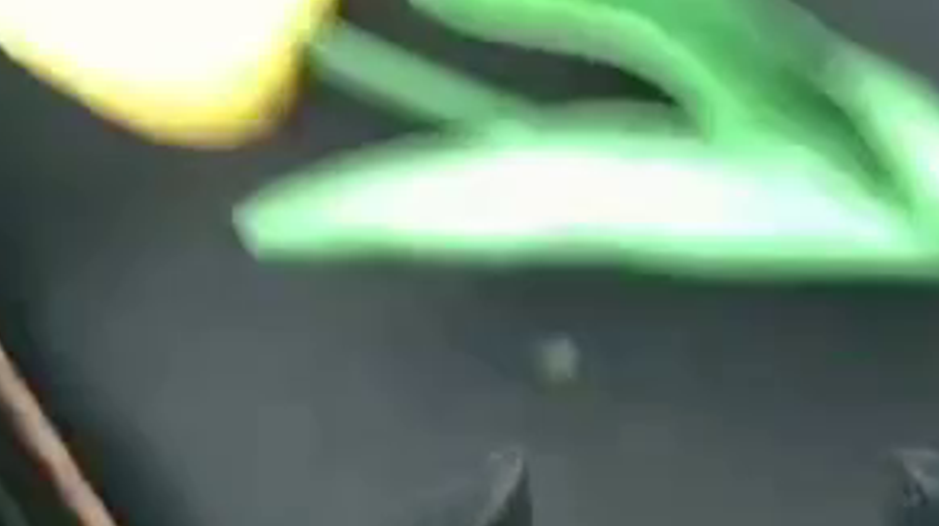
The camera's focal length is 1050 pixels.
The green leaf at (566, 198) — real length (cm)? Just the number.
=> 8.7
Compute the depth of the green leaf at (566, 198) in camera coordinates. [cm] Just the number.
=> 13.7
